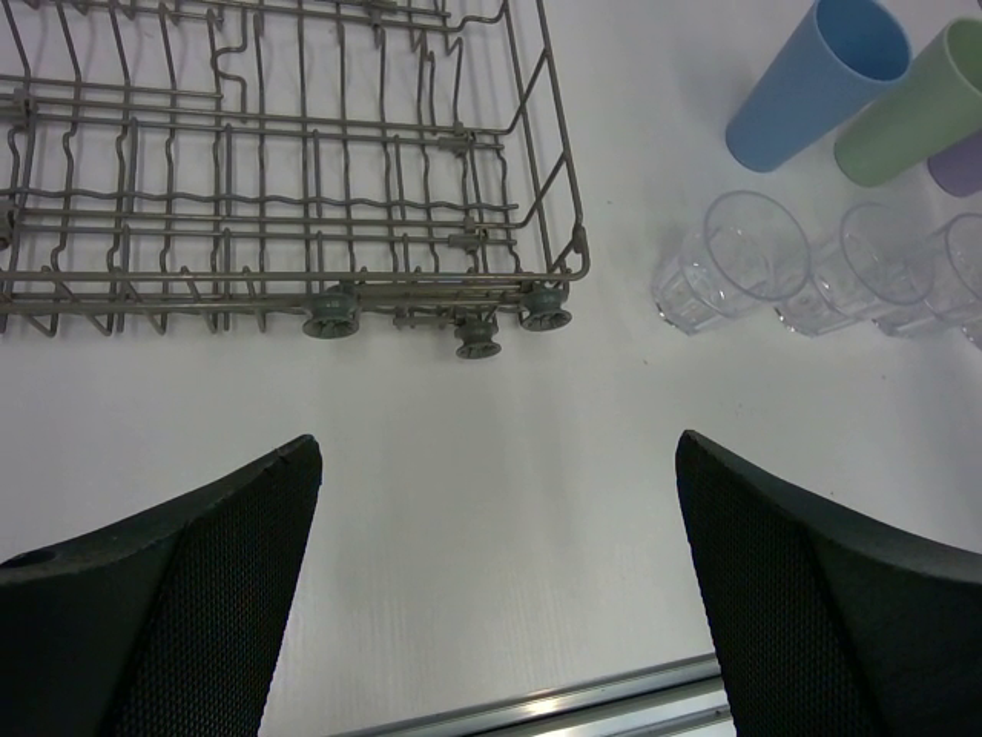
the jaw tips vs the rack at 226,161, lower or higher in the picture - lower
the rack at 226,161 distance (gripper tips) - 360 millimetres
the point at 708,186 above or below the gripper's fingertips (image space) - above
